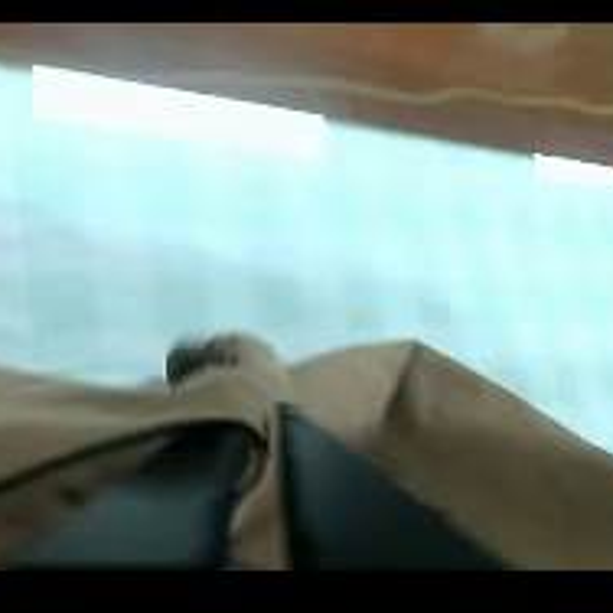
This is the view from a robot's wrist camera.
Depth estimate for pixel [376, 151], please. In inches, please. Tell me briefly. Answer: The camera sees pixel [376, 151] at a depth of 26.2in.
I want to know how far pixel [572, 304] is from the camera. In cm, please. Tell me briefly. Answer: Pixel [572, 304] has a depth from the camera of 76.3cm.
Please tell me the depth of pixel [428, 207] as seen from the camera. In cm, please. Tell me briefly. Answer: Pixel [428, 207] has a depth from the camera of 68.1cm.
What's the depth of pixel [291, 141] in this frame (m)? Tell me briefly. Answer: The camera sees pixel [291, 141] at a depth of 0.607m.
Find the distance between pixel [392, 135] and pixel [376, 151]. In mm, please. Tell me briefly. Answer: The 3D distance between pixel [392, 135] and pixel [376, 151] comes to 31mm.
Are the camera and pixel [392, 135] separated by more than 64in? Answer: No.
